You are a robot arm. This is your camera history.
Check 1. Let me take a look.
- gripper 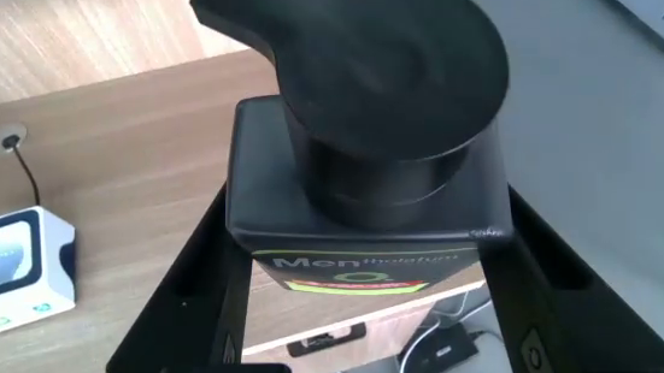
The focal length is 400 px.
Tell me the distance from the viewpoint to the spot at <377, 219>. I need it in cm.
8.1 centimeters

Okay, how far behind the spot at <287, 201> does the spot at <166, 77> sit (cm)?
55.7 centimeters

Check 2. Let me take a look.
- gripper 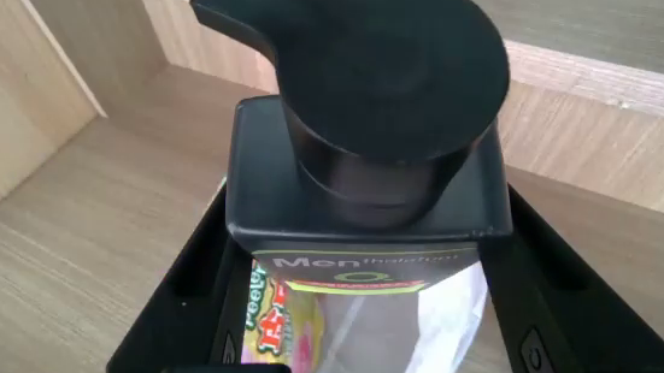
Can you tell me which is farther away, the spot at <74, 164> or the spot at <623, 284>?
the spot at <74, 164>

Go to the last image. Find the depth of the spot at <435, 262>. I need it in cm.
10.3 centimeters

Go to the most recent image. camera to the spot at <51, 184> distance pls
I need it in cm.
48.4 centimeters

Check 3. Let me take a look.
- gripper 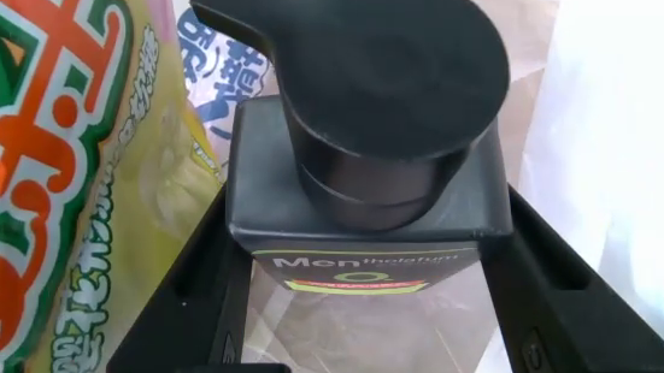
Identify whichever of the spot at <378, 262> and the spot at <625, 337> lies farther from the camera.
the spot at <378, 262>

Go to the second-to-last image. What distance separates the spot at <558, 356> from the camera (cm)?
7.4 centimeters

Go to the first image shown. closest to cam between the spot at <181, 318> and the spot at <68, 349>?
the spot at <181, 318>

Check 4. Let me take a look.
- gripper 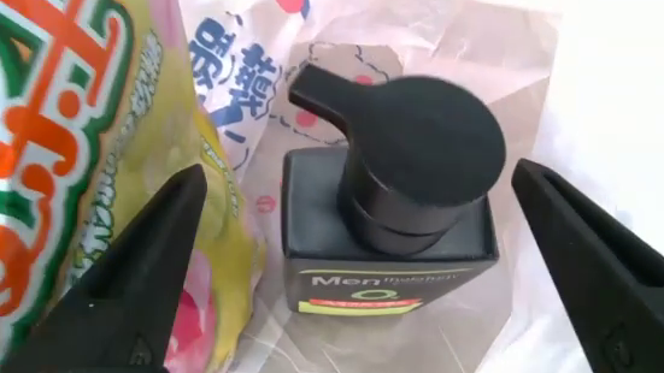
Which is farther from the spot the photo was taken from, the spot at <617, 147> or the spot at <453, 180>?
the spot at <617, 147>

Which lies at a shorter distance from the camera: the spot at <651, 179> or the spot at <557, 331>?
the spot at <557, 331>

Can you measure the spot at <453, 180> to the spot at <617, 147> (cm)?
23.7 centimeters

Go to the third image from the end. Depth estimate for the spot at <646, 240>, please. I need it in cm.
44.5 centimeters

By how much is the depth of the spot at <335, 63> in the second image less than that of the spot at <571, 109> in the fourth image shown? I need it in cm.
20.7 centimeters

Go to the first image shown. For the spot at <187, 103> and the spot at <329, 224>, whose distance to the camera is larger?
the spot at <187, 103>

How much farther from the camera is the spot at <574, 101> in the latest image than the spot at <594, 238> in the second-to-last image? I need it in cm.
5.1 centimeters

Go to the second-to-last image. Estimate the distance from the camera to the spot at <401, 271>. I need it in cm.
11.1 centimeters

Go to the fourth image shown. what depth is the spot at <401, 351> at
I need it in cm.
20.0 centimeters

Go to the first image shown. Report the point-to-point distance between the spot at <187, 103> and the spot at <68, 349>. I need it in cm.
37.5 centimeters

